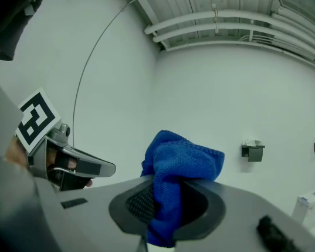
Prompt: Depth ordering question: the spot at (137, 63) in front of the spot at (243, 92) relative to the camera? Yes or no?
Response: no

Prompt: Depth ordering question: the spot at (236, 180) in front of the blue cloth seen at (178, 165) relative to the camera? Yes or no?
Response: no

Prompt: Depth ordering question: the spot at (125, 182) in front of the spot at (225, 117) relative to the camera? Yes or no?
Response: yes

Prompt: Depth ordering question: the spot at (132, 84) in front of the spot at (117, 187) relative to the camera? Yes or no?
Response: no

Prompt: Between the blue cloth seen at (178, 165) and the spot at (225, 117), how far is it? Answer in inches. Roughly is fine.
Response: Around 34 inches, point to point.

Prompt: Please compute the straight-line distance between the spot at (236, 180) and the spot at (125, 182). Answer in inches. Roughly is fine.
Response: Roughly 36 inches in a straight line.

